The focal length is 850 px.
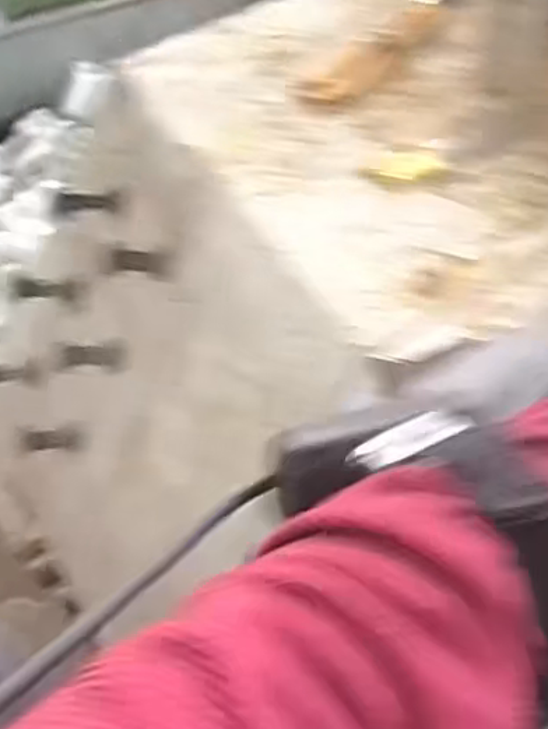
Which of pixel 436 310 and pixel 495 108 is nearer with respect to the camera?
pixel 436 310

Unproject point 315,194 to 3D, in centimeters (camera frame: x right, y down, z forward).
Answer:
(2.5, -10.0, 50.2)

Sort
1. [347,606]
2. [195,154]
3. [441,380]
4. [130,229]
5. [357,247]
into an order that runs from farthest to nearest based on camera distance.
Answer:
1. [130,229]
2. [195,154]
3. [357,247]
4. [441,380]
5. [347,606]

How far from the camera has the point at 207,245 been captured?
0.531 metres

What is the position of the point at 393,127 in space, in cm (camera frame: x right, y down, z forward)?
(7.7, -15.2, 54.0)

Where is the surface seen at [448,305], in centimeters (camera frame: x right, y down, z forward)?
(9.4, -3.2, 44.9)

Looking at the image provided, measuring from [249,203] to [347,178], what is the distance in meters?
0.062

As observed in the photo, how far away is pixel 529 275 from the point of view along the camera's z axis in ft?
1.483

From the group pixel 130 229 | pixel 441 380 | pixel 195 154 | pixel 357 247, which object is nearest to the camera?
pixel 441 380

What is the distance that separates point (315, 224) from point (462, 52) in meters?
0.196

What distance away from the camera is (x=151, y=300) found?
0.570 metres

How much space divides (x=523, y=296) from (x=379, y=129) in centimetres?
16.3

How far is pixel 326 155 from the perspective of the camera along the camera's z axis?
20.74 inches

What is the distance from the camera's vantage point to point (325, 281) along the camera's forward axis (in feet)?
1.521

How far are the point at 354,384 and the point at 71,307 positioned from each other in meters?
0.269

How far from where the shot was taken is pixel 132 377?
58.7cm

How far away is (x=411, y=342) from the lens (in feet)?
1.440

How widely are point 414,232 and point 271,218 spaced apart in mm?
82

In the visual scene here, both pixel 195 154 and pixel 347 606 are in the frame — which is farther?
pixel 195 154

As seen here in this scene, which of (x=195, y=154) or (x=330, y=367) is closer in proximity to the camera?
(x=330, y=367)

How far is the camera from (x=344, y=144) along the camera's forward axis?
532mm

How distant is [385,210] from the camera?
0.491m

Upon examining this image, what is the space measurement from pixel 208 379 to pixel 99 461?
139 mm
